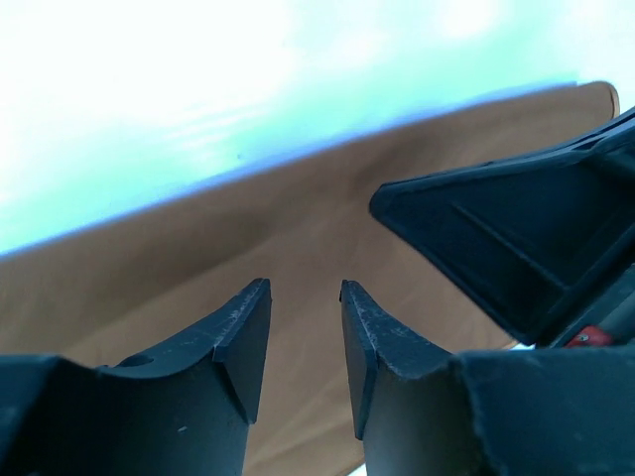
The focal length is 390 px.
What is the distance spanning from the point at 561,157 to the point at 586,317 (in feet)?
0.168

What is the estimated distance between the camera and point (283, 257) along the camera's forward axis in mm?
187

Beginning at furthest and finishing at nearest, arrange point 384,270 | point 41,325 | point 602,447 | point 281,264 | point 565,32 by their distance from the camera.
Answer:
point 565,32 → point 384,270 → point 281,264 → point 41,325 → point 602,447

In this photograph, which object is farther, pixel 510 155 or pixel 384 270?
pixel 510 155

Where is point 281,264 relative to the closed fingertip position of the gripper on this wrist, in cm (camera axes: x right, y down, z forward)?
(-1.3, -0.6, 3.8)

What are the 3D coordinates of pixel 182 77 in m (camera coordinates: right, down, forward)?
(-0.048, -0.058, 0.135)

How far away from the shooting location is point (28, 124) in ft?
0.378

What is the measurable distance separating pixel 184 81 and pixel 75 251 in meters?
0.071

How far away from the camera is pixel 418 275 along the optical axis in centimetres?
25.4

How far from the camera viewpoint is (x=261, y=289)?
0.131 m

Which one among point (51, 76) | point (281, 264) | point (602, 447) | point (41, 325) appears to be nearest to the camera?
point (602, 447)

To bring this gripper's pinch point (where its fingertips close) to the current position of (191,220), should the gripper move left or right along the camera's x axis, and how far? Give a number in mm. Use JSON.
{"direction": "left", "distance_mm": 45}

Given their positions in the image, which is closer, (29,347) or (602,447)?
(602,447)

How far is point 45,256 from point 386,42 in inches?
6.49

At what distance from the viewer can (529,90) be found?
0.836ft

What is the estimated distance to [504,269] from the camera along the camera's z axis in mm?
138

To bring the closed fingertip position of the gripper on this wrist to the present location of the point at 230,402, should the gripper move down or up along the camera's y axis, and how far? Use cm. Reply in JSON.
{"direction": "down", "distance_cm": 1.9}

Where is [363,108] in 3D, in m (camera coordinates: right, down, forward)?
(0.021, -0.064, 0.184)

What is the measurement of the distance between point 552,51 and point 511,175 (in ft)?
0.607

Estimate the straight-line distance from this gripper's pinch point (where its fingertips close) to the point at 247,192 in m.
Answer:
0.048

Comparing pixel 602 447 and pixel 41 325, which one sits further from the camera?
pixel 41 325

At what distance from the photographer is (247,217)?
6.65 inches

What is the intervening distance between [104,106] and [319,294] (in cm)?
13.1

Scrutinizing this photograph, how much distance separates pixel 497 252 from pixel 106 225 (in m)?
0.140

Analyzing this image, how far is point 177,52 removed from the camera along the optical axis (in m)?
0.131

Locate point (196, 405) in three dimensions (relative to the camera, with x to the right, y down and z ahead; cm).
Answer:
(-2.0, 2.6, 6.3)

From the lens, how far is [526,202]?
13.0 cm
